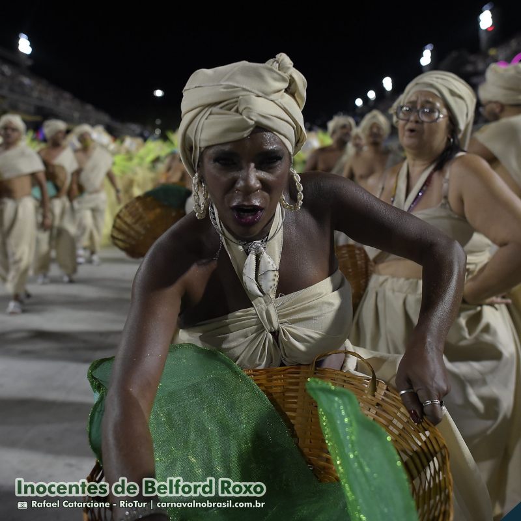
Q: how far between the eyeglasses seen at (421, 113) and the large hoop earring seen at (197, 197)
No need to be exact.
A: A string stretched from the eyeglasses seen at (421, 113) to the large hoop earring seen at (197, 197) would measure 0.9 m.
Q: Which one is farther, camera-wise: the large hoop earring seen at (197, 197) or the eyeglasses?
A: Between the eyeglasses and the large hoop earring seen at (197, 197), the one that lies farther from the camera is the eyeglasses.
Q: Do you think the large hoop earring seen at (197, 197) or the eyeglasses is bigger in real life?
A: Of the large hoop earring seen at (197, 197) and the eyeglasses, the one you would call bigger is the eyeglasses.
